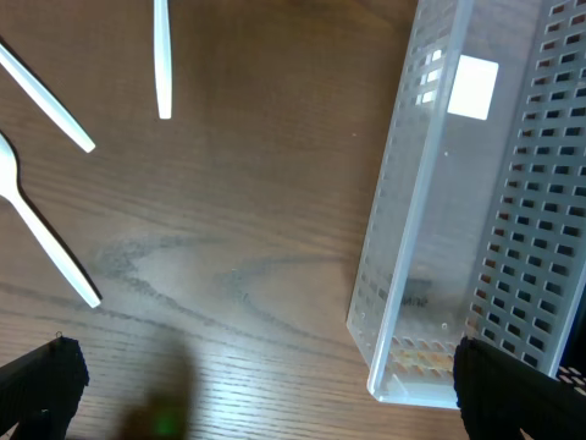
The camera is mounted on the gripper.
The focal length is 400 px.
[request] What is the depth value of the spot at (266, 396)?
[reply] The distance between the lens and the spot at (266, 396) is 340 millimetres.
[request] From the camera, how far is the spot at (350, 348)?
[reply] The depth of the spot at (350, 348) is 348 millimetres.
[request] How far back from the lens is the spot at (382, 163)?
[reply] From where the picture was taken, the spot at (382, 163) is about 321 millimetres away.
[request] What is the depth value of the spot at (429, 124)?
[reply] The spot at (429, 124) is at a depth of 246 millimetres.
